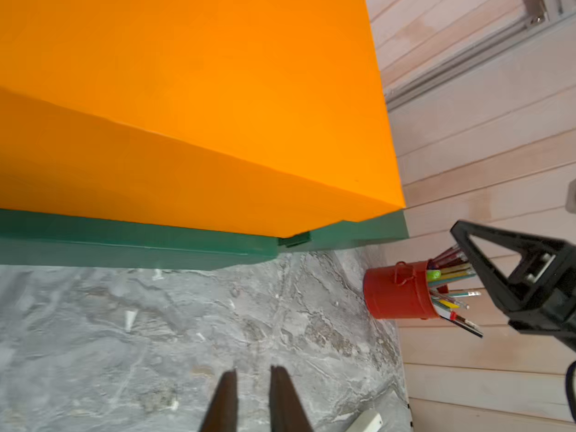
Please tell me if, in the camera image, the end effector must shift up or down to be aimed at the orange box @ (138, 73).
up
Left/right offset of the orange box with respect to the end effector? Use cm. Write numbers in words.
left: four centimetres
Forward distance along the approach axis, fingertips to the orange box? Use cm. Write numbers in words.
five centimetres
